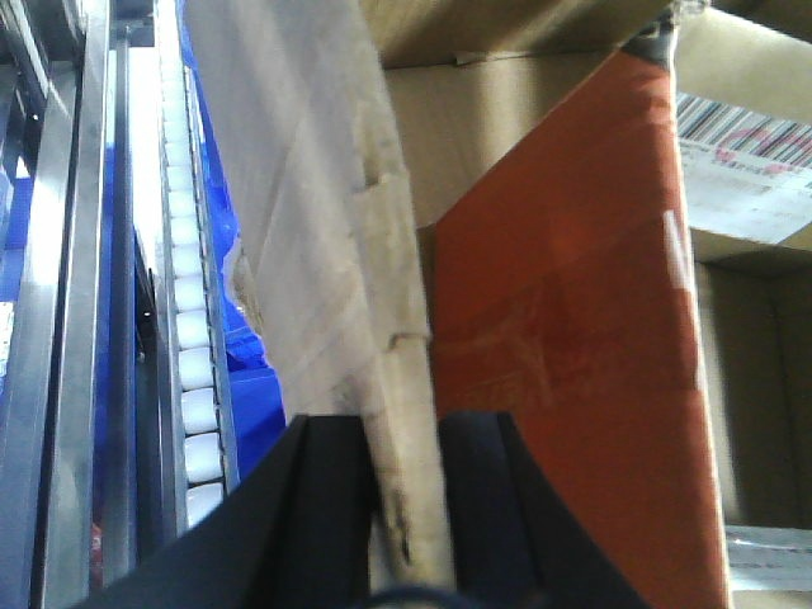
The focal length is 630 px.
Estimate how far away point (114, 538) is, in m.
0.382
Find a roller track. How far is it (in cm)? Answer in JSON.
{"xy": [192, 319], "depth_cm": 46.6}
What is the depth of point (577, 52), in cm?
36.7
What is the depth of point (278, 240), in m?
0.146
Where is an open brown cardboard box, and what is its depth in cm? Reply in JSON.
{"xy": [319, 190], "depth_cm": 10.8}
